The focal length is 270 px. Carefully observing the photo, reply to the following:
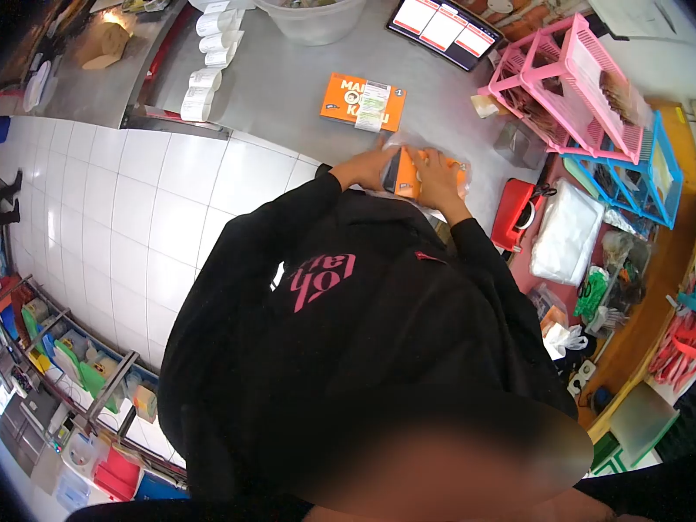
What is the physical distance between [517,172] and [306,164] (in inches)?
41.06

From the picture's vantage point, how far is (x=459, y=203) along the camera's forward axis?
483mm

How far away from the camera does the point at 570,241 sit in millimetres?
642

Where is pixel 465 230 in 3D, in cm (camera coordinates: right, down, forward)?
(21.8, -5.8, 46.2)

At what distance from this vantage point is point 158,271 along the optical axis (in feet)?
5.020

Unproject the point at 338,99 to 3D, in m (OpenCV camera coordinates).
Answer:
(-0.024, -0.351, 0.506)

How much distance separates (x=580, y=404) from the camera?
2.365 feet

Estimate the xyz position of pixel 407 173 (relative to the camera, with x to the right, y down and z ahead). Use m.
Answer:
(0.125, -0.188, 0.542)

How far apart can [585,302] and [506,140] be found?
2.369ft

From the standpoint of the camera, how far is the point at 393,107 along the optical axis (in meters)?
0.522

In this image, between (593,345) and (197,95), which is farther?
(593,345)

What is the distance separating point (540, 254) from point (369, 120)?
0.614m

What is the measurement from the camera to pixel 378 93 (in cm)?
50.1

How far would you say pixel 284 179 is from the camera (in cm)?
136.8

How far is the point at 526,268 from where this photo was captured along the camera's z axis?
0.695 meters

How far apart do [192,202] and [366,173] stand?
1318 mm

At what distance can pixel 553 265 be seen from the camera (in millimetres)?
663

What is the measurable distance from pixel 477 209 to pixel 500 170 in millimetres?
137

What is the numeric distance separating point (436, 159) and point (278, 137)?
1.192ft
